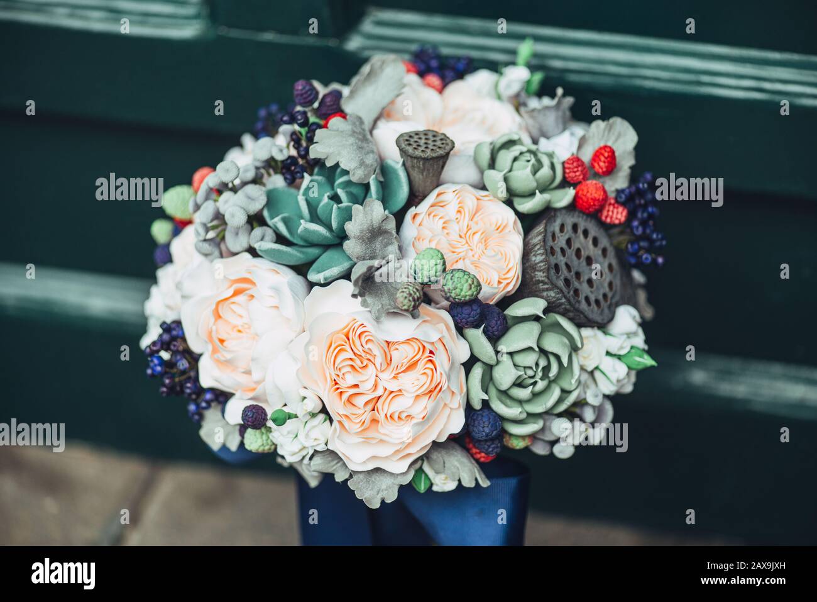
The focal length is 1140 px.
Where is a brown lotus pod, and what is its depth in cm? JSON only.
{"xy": [575, 269], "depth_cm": 55.2}
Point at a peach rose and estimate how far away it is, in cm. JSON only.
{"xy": [378, 378], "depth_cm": 51.1}
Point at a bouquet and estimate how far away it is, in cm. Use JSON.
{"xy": [407, 277], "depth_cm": 51.7}
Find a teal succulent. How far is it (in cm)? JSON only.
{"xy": [325, 217], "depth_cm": 53.0}
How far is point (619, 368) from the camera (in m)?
0.55
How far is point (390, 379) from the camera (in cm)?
51.0
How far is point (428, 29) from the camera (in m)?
0.65
